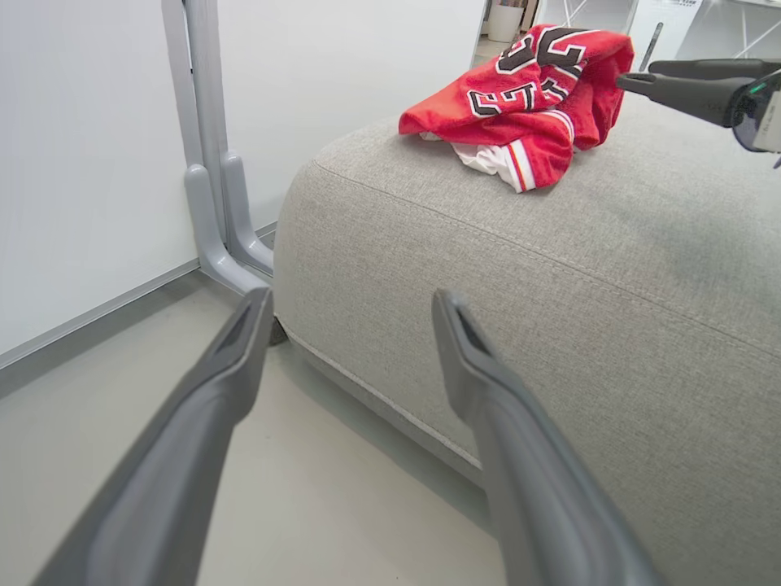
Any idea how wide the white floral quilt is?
Can't see any white floral quilt
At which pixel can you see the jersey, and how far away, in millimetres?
(518, 105), 325 mm
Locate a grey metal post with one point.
(210, 163)
